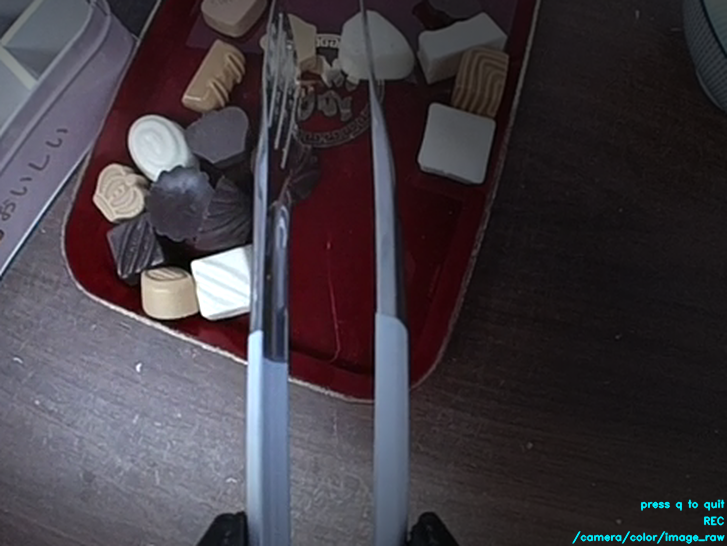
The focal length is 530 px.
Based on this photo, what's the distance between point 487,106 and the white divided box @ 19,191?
Straight line: 20.4 centimeters.
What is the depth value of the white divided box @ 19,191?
I'd estimate 19.7 centimeters.
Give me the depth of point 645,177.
Roughly 21.7 centimeters.
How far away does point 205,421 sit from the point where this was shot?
It's about 21.3 centimeters away.
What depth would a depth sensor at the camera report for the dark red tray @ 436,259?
I'd say 21.5 centimeters.
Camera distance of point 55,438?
Maybe 21.4 centimeters.
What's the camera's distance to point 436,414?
Its depth is about 21.2 centimeters.
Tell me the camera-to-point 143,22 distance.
Estimated at 22.9 centimeters.
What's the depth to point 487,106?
It's about 19.7 centimeters away.
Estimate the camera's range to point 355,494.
The camera is 20.9 centimeters from point 355,494.
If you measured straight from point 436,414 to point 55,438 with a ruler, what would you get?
Estimated: 17.8 centimeters.
